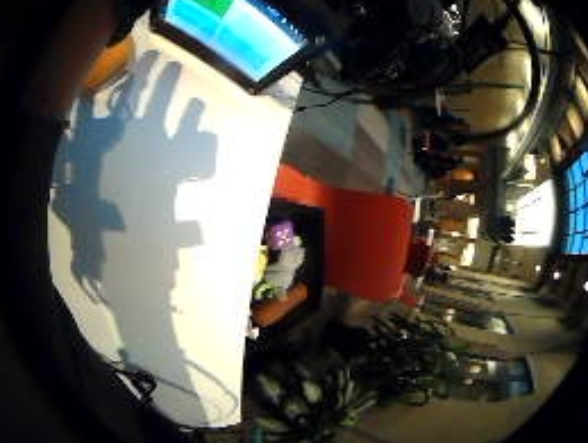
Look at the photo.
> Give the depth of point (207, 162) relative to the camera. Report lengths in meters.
Looks like 0.135 m.
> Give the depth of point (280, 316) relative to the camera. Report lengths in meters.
Looks like 0.536 m.
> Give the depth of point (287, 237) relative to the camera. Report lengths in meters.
Looks like 0.488 m.
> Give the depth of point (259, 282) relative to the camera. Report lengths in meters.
Looks like 0.514 m.
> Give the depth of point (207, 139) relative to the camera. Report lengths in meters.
Looks like 0.130 m.
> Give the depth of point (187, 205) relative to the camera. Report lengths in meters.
Looks like 0.133 m.
